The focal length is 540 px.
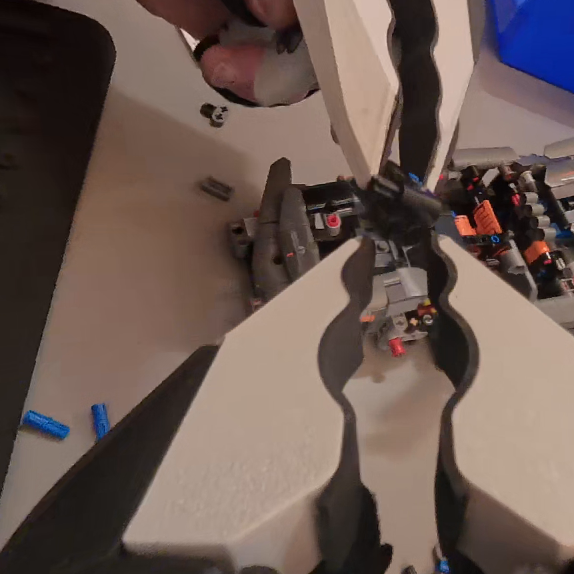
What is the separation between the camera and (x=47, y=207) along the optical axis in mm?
261

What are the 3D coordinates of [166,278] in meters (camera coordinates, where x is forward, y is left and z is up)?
(0.273, 0.052, 0.003)

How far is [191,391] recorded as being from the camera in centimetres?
8.9

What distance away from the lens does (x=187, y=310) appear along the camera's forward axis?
26.7 centimetres

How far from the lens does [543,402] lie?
0.247 feet

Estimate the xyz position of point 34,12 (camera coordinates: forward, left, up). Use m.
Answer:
(0.309, 0.121, 0.139)

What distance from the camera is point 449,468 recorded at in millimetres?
70

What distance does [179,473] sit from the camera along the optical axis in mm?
75

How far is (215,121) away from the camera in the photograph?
0.33 metres

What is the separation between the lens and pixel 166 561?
2.59 inches

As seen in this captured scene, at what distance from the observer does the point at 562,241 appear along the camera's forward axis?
0.897 ft
